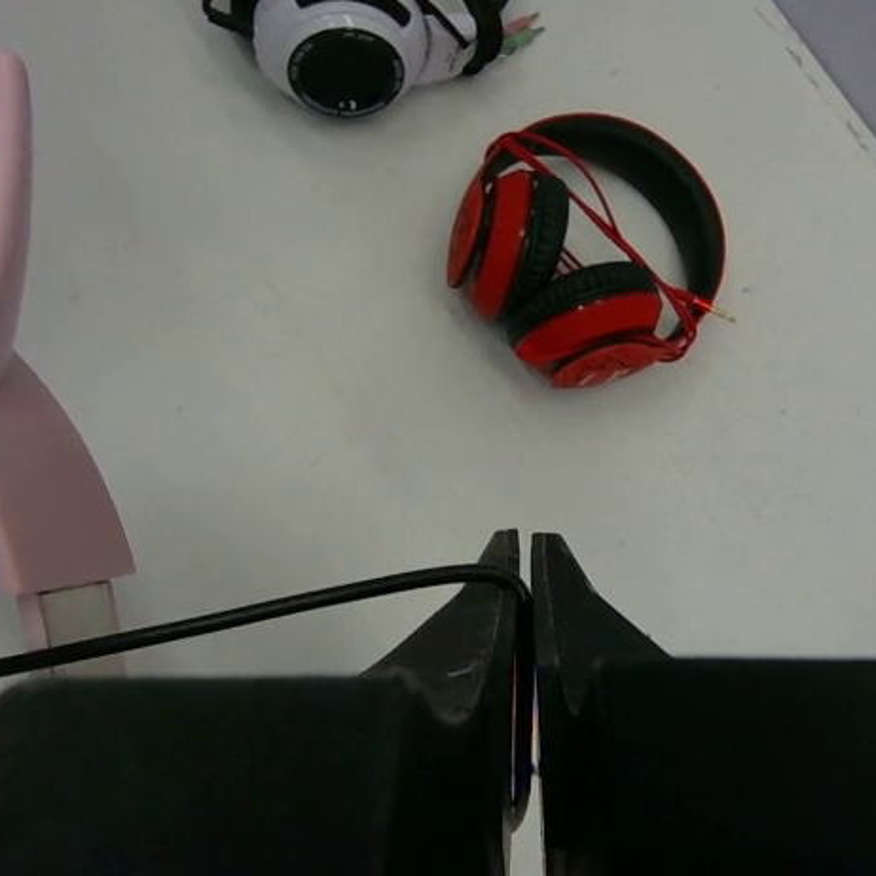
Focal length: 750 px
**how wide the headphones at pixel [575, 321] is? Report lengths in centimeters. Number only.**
16.3

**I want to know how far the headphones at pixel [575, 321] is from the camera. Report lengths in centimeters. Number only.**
38.8

